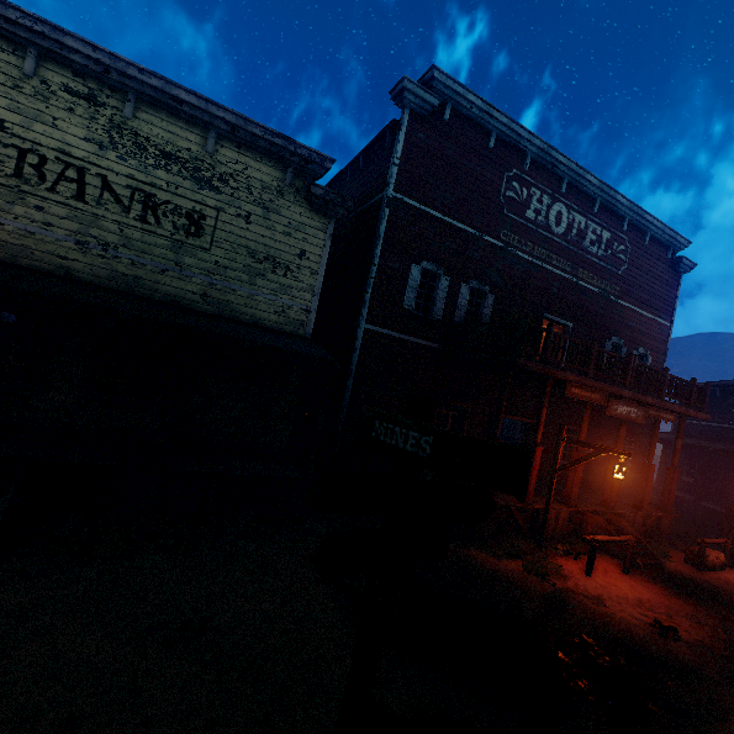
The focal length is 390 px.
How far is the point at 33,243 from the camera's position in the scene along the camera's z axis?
7993 millimetres

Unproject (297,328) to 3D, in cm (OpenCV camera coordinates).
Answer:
(-186, -103, 1058)

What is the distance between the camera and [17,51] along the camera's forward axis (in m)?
7.72

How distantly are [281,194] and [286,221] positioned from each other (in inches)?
26.4

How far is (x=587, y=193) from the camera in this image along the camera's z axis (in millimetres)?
15574

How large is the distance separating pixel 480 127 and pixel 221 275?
9797 millimetres

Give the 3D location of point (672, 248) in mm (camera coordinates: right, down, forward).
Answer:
(14197, -5508, 18503)

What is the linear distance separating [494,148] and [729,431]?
19.3m

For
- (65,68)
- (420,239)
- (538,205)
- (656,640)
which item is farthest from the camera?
(538,205)

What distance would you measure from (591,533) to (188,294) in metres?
13.1

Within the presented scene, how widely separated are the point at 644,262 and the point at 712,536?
1217 centimetres

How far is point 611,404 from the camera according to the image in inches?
465

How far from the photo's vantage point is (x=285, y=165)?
401 inches

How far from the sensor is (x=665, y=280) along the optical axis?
1846 cm

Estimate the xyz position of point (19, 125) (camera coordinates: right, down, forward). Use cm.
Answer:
(-685, -476, 779)

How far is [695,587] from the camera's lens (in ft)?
33.2

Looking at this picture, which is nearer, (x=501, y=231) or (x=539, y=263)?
(x=501, y=231)

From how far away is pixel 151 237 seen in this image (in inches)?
351

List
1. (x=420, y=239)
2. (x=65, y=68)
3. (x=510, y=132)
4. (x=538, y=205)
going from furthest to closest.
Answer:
(x=538, y=205), (x=510, y=132), (x=420, y=239), (x=65, y=68)

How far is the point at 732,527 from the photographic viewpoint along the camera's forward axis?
545 inches

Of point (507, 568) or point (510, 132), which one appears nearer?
point (507, 568)

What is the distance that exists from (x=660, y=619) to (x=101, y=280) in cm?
1350
